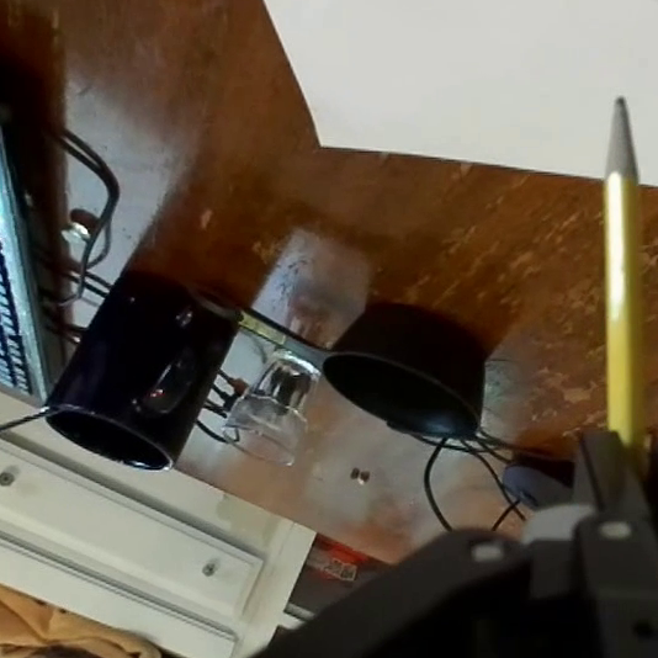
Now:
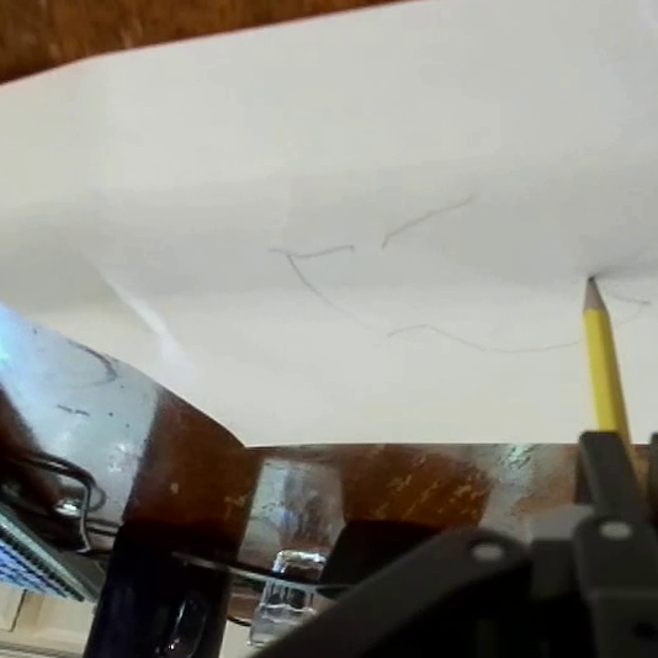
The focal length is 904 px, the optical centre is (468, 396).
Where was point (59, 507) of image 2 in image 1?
[64, 235]
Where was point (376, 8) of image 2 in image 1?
out of view
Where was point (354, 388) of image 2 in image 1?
[482, 53]
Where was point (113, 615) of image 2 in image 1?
[94, 357]
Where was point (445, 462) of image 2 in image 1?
[524, 204]
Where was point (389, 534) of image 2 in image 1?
[414, 321]
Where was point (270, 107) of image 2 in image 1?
out of view
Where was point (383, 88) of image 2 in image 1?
out of view
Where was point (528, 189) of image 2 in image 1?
out of view
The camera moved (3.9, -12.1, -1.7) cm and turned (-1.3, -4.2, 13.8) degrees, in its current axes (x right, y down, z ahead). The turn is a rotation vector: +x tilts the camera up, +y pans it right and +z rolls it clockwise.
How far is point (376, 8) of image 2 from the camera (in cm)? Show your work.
Match in image 1: out of view, so can't triangulate
Depth by eye ~ 15.9 cm
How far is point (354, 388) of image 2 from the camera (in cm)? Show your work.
Match in image 1: (482, 53)
Lens distortion: small
Without the rotation = (482, 53) rotated by (1.3, 4.2, -13.8) degrees = (463, 28)
Parallax in y = 28 - 388 = -360 px
Pixels from centre = 28 - 396 = -368 px
Depth = (focal length * move down - pixels from centre * move ahead) / parallax = (904 * (-12.1) - (-368) * (-1.7)) / (-360) = (-10938.4 - 625.6) / (-360) = -11564 / (-360) = 32.1 cm
